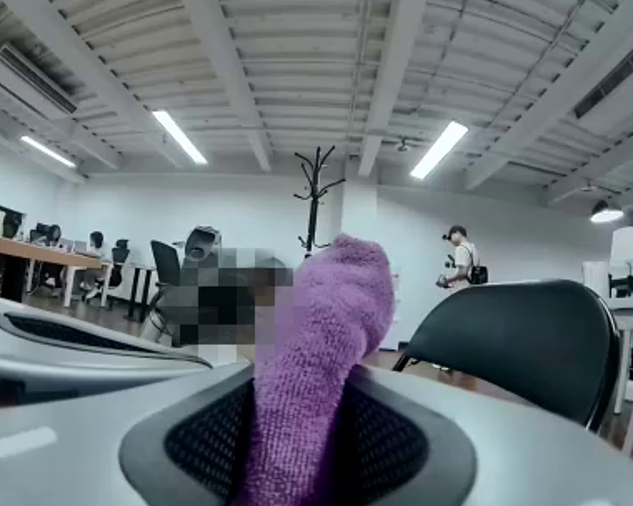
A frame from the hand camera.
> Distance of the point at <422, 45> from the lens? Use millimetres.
1848 millimetres
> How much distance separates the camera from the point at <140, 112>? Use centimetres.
271.6 centimetres
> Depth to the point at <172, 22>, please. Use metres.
1.600 metres
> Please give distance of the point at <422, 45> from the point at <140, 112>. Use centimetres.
354.9 centimetres
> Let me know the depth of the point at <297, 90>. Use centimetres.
260.2 centimetres
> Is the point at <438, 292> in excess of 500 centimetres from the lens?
no
